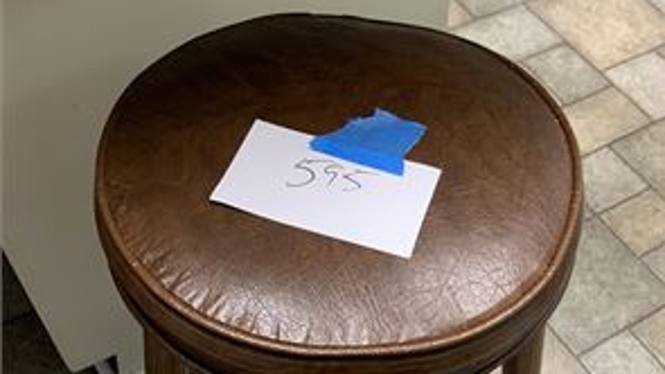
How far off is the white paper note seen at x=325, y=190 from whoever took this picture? 94.4 cm
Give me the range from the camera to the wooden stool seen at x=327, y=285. 91.0 cm
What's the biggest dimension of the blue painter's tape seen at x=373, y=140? 7.6 cm
